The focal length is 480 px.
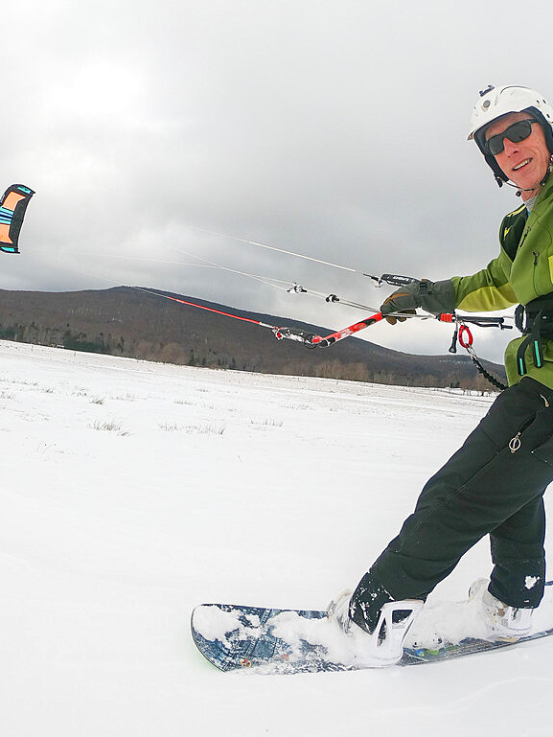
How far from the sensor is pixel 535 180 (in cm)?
218

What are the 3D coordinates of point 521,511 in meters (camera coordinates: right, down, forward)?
(1.31, 0.76, 2.52)

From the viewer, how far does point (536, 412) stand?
208 cm

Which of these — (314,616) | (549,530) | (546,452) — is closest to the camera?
(546,452)

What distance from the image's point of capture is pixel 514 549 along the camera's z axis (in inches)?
100.0

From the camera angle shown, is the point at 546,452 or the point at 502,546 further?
the point at 502,546

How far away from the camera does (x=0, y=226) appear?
11099 millimetres

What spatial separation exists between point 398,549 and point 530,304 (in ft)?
4.23

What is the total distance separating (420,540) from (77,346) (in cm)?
7118

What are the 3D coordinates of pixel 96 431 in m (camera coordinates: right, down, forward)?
(-2.61, 0.92, 7.05)

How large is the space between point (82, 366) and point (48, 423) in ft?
77.1

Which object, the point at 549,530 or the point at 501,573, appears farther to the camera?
the point at 549,530

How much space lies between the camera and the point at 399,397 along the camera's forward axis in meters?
38.5

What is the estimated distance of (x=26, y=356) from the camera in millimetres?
31166

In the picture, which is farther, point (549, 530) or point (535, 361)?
point (549, 530)

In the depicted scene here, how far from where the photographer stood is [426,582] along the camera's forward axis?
84.6 inches

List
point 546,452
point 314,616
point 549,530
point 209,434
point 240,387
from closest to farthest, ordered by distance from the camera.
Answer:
1. point 546,452
2. point 314,616
3. point 549,530
4. point 209,434
5. point 240,387

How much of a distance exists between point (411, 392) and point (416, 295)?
153 ft

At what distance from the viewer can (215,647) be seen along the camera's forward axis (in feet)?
7.19

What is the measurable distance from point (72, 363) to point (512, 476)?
3210 cm

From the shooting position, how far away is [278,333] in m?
5.64

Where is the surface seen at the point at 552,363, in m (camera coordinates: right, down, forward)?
(1.22, -0.02, 2.08)

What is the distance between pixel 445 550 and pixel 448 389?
6066 centimetres
